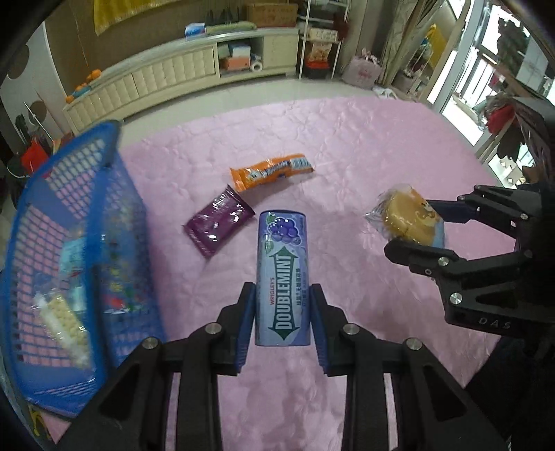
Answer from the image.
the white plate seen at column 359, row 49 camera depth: No white plate in this image.
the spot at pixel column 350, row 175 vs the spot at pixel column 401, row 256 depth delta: 6.4in.
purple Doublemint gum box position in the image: column 282, row 278
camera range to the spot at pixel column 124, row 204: 6.6in.
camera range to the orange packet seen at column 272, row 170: 9.9in.
